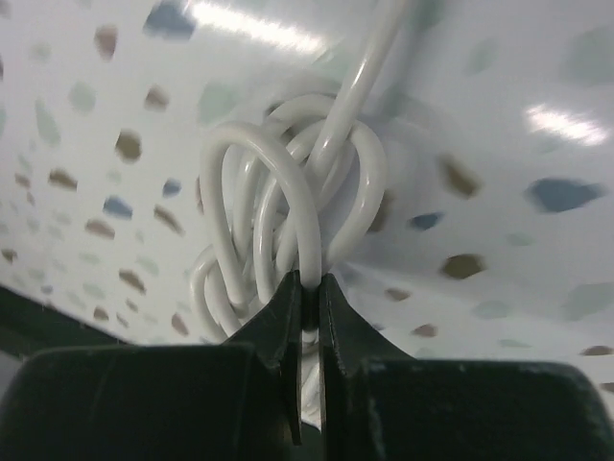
Relative to the camera, is pixel (125,329) nearer than pixel (276,26)? Reply YES or NO.
Answer:
NO
Let me know the depth of pixel (82,298). In cm, please.
Answer:
In camera coordinates, pixel (82,298) has a depth of 26.4 cm.
Pixel (324,261) vs pixel (101,338), which is nearer the lens?
Answer:
Between pixel (101,338) and pixel (324,261), the nearer to the camera turns out to be pixel (324,261).
